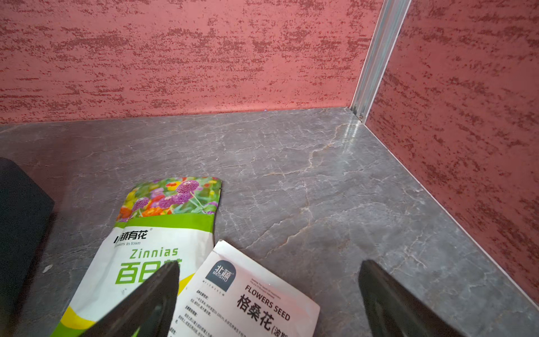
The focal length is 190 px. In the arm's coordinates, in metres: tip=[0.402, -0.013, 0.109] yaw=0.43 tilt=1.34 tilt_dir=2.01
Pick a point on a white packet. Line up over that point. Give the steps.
White packet: pixel (248, 300)
Where the gripper would land: (267, 324)
Offset right in the image ~ -0.016 m
Offset up in the image ~ 0.015 m
Image right, in the arm's axes = (cos(yaw), sin(yaw)) = (cos(0.43), sin(0.43)) = (0.909, 0.417)
Image up, in the arm's axes = (-sin(yaw), cos(yaw)) = (-0.417, 0.909)
Move = offset right * image right + offset up * image up = -0.016 * (0.909, 0.417) + 0.015 * (-0.417, 0.909) = (-0.021, 0.007) m
Target = tip + move = (0.402, -0.013) + (-0.021, 0.007) = (0.381, -0.006) m
Distance to move = sqrt((-0.021)**2 + 0.007**2) = 0.022 m
Lined up already (within 0.02 m)? 0.022 >= 0.02, so no
